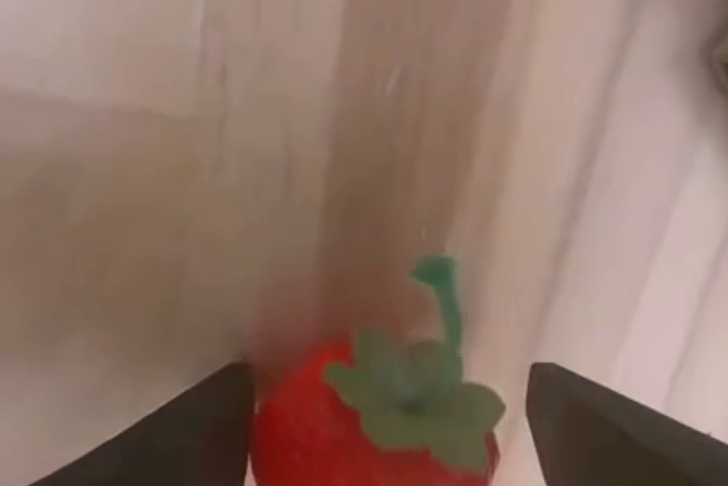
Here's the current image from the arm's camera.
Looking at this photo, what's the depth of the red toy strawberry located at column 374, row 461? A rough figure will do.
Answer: About 9cm.
